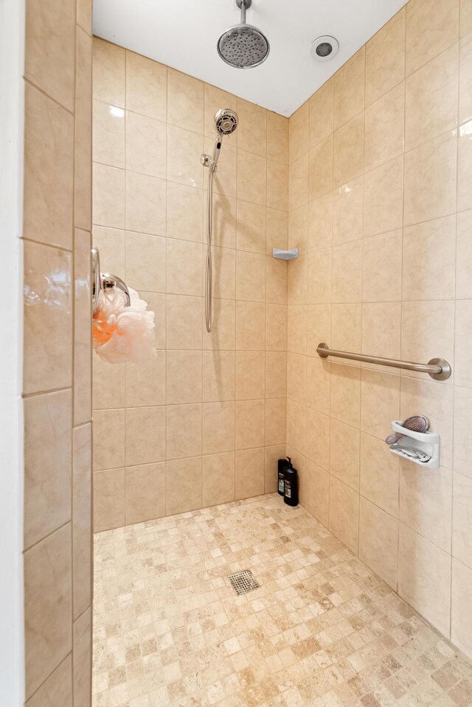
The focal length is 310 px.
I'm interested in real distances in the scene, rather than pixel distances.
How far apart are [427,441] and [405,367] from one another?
25 cm

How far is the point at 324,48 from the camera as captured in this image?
1.32m

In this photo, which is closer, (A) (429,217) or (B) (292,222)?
(A) (429,217)

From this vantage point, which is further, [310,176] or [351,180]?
[310,176]

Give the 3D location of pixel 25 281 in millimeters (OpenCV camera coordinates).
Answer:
(-223, -76, 323)

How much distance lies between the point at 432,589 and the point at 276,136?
220 centimetres

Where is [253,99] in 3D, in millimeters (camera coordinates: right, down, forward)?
(93, -1367, 1641)

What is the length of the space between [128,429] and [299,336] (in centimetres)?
102

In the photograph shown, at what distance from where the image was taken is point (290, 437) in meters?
1.80

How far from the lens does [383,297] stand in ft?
3.97

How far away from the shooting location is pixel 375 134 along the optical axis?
1.24 m

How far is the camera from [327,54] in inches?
53.1

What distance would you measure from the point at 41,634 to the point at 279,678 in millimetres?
851

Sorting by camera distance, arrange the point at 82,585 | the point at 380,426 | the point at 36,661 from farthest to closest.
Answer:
the point at 380,426, the point at 82,585, the point at 36,661

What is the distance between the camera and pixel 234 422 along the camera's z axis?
66.8 inches

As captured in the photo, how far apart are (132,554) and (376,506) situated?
1.04m

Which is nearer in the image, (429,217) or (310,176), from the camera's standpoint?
(429,217)

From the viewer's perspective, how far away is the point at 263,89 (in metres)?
1.56

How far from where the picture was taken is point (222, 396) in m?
1.66

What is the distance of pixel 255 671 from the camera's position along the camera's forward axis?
87 centimetres

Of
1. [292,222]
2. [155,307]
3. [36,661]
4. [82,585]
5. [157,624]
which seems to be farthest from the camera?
[292,222]

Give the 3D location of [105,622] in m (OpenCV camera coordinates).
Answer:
(-0.43, 0.88, 1.00)

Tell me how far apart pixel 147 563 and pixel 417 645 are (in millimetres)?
982
